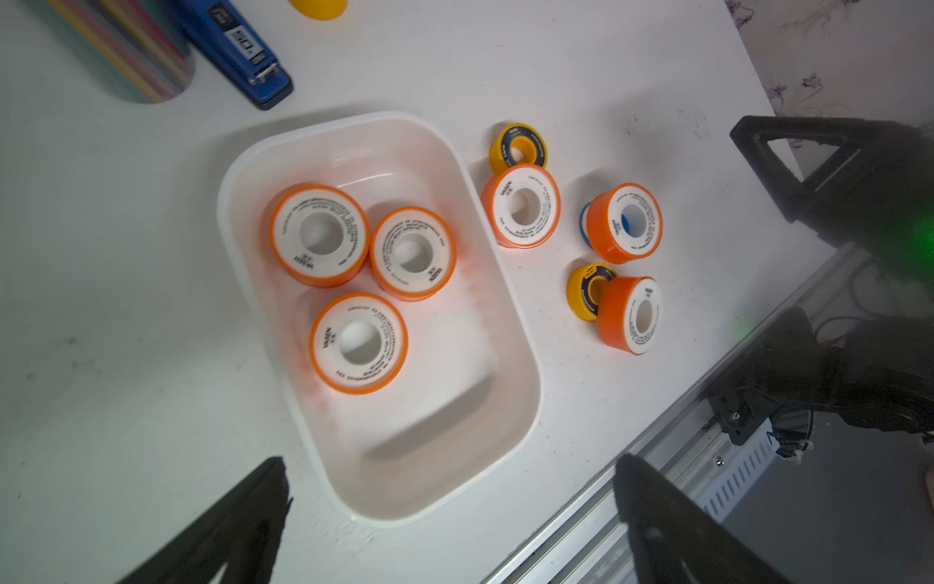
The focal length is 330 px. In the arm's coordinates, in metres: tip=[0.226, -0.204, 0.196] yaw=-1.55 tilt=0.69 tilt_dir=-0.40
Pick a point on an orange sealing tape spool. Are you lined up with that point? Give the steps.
Orange sealing tape spool: pixel (319, 228)
Going straight down, the gripper lands at: (391, 388)
Gap right in the picture ≈ -0.060 m
Gap up in the picture ≈ 0.116 m
Picture right, in the arm's axes = (cos(yaw), sin(yaw)) = (cos(-1.55), sin(-1.55)) = (0.021, -1.000)
Picture up, in the arm's axes = (-sin(yaw), cos(yaw)) = (1.000, 0.021)
Move = gap right × picture right + gap up × picture up = -0.060 × (0.021, -1.000) + 0.116 × (1.000, 0.021) = (0.115, 0.062) m
New position = tip + move = (0.226, -0.204) + (0.115, 0.062) = (0.341, -0.142) m
Distance to move = √(0.115² + 0.062²) = 0.131 m
Lined up (within 0.02 m)? 0.131 ≥ 0.02, so no
